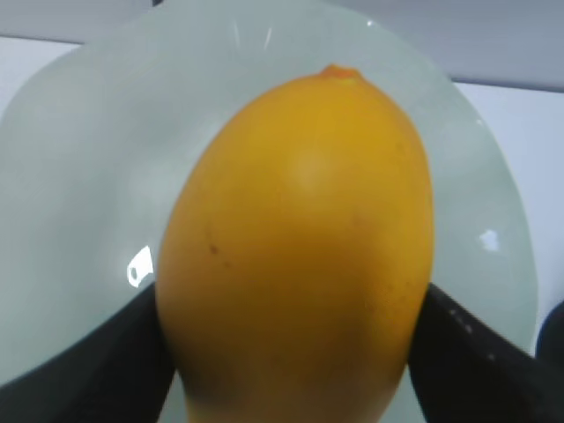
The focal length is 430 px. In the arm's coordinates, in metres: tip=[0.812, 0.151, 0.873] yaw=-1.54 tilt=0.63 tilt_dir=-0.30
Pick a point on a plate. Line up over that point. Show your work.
Plate: pixel (107, 131)
Spot straight below the gripper: (292, 323)
Gap right in the picture ≈ -0.063 m
Gap up in the picture ≈ 0.071 m
Picture right, in the arm's axes = (cos(yaw), sin(yaw)) = (cos(-1.54), sin(-1.54)) = (0.031, -1.000)
Picture up, in the arm's axes = (-sin(yaw), cos(yaw)) = (1.000, 0.031)
Move = gap right * picture right + gap up * picture up = -0.063 * (0.031, -1.000) + 0.071 * (1.000, 0.031) = (0.069, 0.065) m
Target = tip + move = (0.812, 0.151) + (0.069, 0.065) = (0.881, 0.216) m
Length of the move = sqrt(0.069^2 + 0.065^2) = 0.095 m
Lined up to begin with (within 0.02 m)? 0.095 >= 0.02, so no
